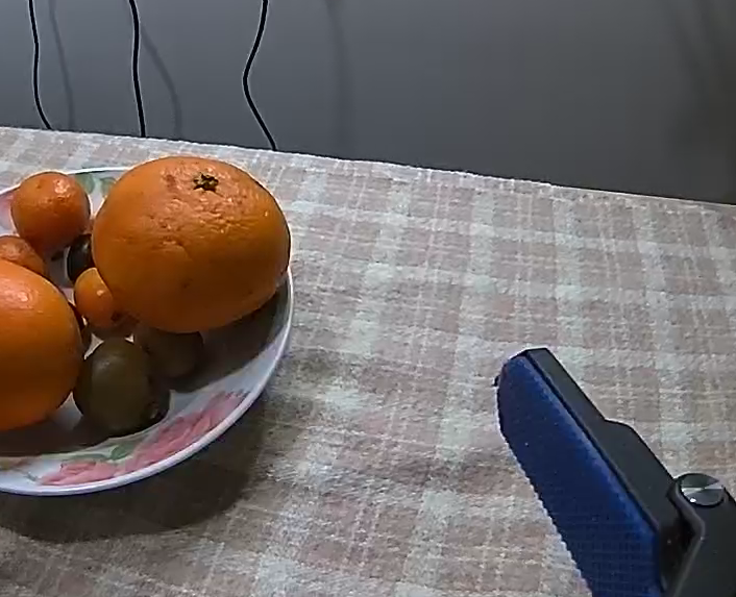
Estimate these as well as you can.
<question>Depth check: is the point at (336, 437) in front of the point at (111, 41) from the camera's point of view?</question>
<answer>yes</answer>
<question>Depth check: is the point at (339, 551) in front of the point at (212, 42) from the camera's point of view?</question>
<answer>yes</answer>
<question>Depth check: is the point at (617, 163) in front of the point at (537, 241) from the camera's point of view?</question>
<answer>no</answer>
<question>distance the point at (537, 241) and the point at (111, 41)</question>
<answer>Roughly 0.420 m in a straight line.</answer>
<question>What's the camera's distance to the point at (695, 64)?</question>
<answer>0.463 m or so.</answer>
